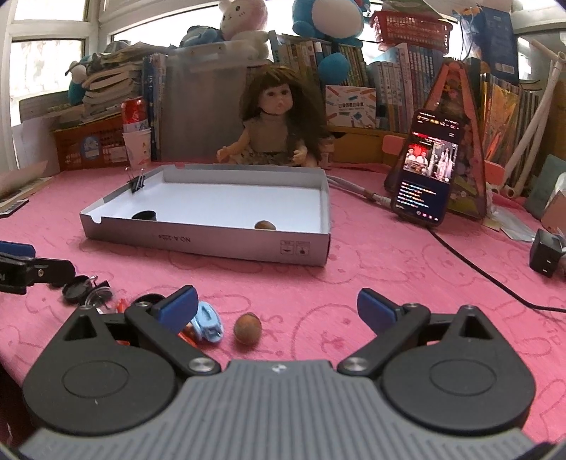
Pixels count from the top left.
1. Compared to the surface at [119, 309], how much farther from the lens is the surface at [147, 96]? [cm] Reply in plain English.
In this image, the surface at [147, 96] is behind the surface at [119, 309] by roughly 40.1 cm.
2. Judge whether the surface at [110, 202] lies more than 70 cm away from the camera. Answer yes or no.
No.
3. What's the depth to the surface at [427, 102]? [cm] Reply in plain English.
The camera sees the surface at [427, 102] at a depth of 33.1 cm.
